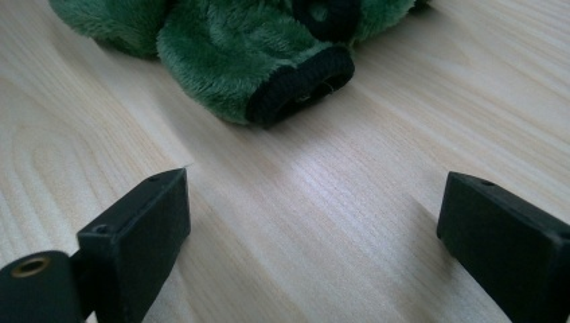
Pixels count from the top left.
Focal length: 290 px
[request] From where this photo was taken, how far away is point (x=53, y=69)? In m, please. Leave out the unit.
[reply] 0.137
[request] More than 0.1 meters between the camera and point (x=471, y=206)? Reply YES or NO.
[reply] NO.
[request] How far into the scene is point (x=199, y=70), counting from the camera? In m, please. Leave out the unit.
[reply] 0.105
